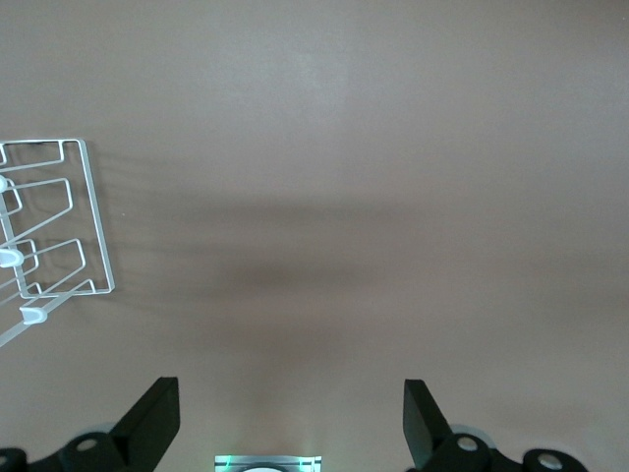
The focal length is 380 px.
Weighing the rack @ x=106, y=290 against the point at x=67, y=31 for camera distance, the nearer is the point at x=67, y=31.
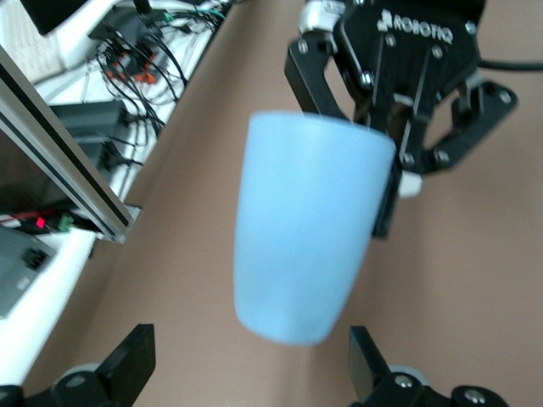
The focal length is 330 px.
Weighing the cup @ x=301, y=224 against the point at x=92, y=52 for camera distance, the nearer is the cup @ x=301, y=224.
